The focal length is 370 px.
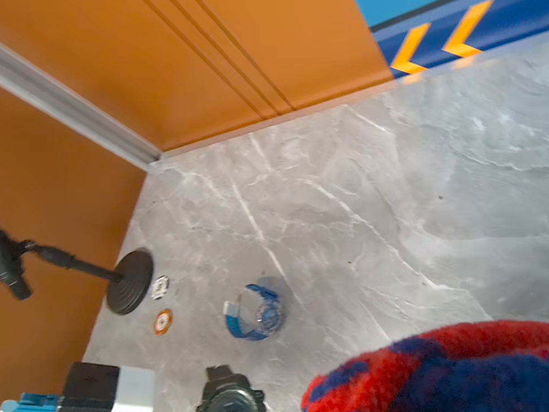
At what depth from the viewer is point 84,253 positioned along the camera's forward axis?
2.764ft

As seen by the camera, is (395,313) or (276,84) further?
(276,84)

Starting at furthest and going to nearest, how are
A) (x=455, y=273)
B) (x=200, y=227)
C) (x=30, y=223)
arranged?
(x=30, y=223), (x=200, y=227), (x=455, y=273)

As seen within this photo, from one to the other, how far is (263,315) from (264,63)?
0.384 metres

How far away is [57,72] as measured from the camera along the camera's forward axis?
2.633 feet

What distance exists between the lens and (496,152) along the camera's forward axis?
1.334ft

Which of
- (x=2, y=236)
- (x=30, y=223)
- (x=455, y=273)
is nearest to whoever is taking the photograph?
(x=455, y=273)

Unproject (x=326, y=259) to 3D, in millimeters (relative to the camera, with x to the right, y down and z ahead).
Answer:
(73, 69, 503)

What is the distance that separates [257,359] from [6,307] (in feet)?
1.599

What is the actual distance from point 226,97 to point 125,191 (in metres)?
0.338

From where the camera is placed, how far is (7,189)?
0.773 m

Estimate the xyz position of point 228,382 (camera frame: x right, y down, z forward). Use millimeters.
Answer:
(-34, 132, 307)

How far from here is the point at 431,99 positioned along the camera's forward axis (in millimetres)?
502

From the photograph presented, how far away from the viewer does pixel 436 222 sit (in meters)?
0.420

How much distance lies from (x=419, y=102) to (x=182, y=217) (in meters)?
0.481

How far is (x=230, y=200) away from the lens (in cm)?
69.6

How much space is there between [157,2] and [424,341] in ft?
2.071

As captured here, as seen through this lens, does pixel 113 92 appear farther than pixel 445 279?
Yes

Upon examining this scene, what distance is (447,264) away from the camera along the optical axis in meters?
0.389

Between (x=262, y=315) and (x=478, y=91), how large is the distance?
15.59 inches

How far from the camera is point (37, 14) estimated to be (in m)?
0.681

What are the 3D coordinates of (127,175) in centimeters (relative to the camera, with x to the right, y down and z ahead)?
(-31.5, -6.0, 93.2)
